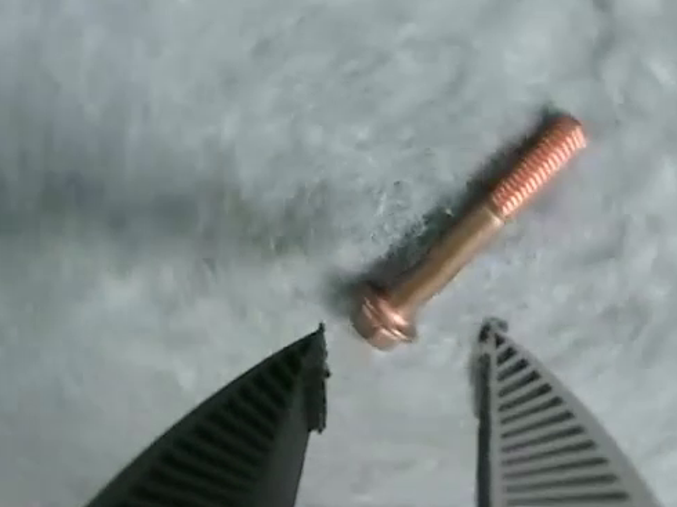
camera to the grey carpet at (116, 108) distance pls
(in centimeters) It's 14.9 cm away.
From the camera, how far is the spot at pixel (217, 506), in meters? Maybe 0.086 m.
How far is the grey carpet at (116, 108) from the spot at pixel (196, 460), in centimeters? Somewhere around 9.1 cm.
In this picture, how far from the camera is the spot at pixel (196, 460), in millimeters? 94 mm from the camera.
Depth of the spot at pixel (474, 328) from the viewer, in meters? That's 0.178 m.
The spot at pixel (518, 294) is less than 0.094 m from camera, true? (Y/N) N
